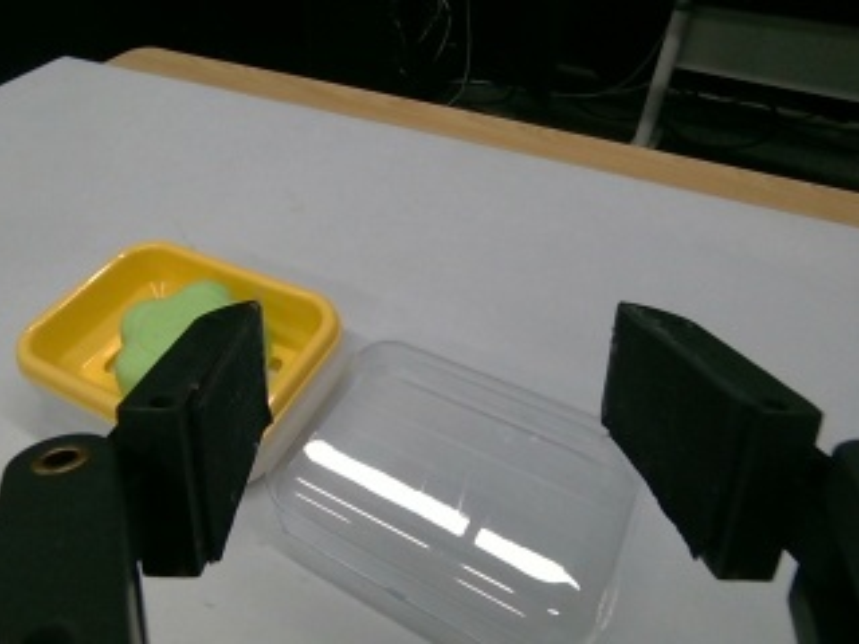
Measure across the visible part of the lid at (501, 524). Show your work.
Real size ≈ 13.0 cm
Endpoints: (302, 448), (616, 568)
Size in pixels = √((616 − 302)² + (568 − 448)²) = 336 px
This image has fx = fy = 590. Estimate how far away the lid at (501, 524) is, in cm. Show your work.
Distance from the camera = focal length × real size / size in pixels = 590 × 13.0 / 336 = 22.8 cm
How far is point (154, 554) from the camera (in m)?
0.072
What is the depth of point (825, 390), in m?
0.260
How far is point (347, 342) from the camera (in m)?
0.292
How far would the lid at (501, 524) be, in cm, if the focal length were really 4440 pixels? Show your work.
Distance from the camera = focal length × real size / size in pixels = 4440 × 13.0 / 336 = 171.8 cm
